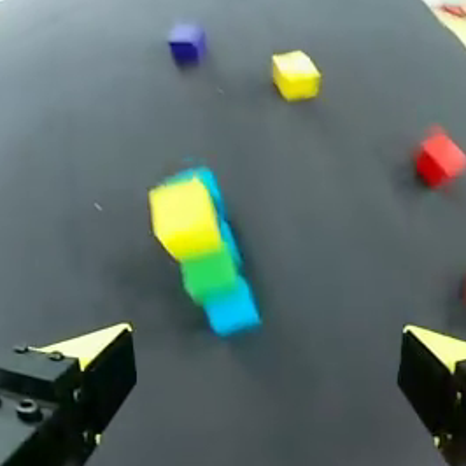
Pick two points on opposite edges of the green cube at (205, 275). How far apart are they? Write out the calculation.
Physical span ~ 3.4 cm
Edges: (184, 286), (235, 261)
Apparent span = sqrt((235 - 184)**2 + (286 - 261)**2) = 57 px
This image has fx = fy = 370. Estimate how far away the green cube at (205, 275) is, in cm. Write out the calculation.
Depth = focal length * physical span / apparent span = 370 * 3.4 / 57 = 22.1 cm
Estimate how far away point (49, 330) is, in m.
0.254
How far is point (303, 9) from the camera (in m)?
0.420
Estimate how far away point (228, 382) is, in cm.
23.8
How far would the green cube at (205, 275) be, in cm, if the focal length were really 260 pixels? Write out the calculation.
Depth = focal length * physical span / apparent span = 260 * 3.4 / 57 = 15.5 cm
